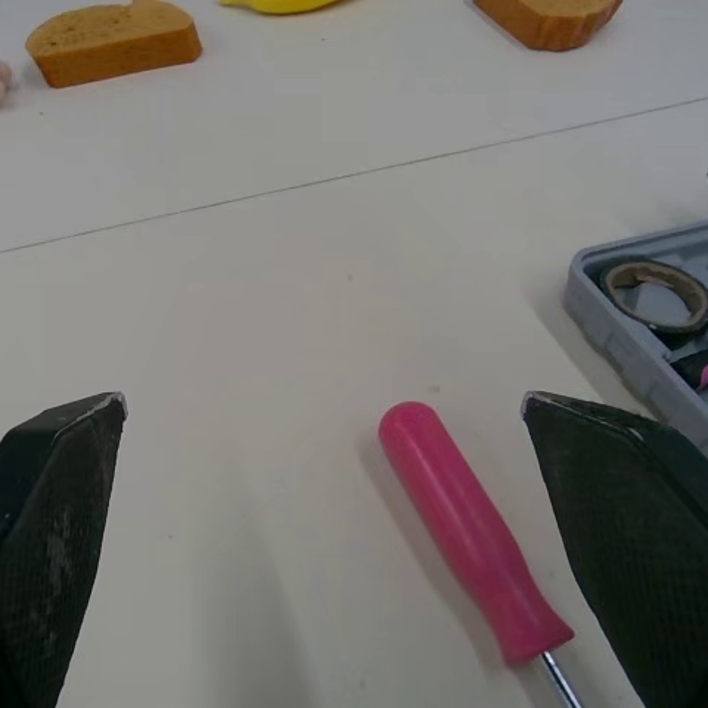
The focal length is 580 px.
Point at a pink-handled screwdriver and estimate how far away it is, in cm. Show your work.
Pixel: (462, 519)
Opposite edges: (456, 576), (513, 540)
Size in pixels = sqrt((513 - 456)^2 + (576 - 540)^2) = 67 px
Real size ≈ 2.0 cm
Distance from the camera = focal length * real size / size in pixels = 580 * 2.0 / 67 = 17.3 cm
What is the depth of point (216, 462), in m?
0.21
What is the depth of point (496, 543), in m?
0.17
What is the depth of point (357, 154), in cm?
33.9
